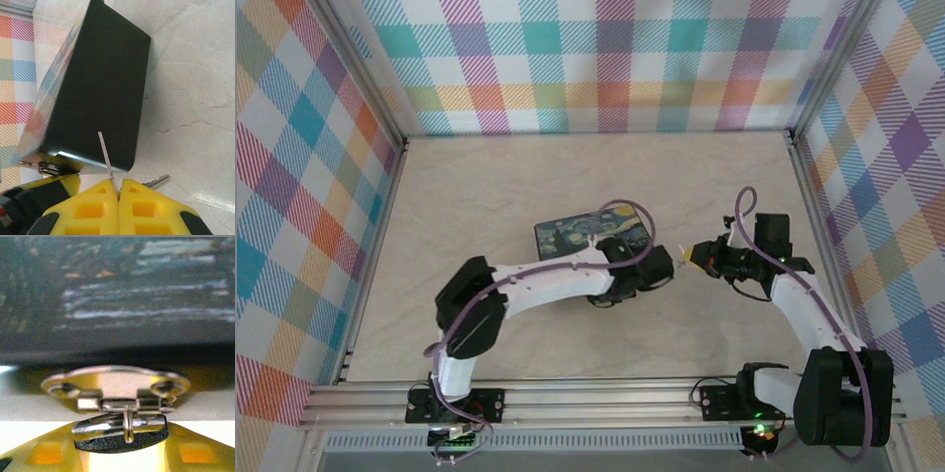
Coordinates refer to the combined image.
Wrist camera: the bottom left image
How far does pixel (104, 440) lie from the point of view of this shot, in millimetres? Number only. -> 71
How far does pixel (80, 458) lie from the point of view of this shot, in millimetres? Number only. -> 72
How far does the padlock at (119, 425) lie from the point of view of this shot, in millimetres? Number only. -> 72
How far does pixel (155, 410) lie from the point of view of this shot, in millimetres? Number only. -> 74
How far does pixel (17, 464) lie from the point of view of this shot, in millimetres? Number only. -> 61
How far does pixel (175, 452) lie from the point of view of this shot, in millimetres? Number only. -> 67
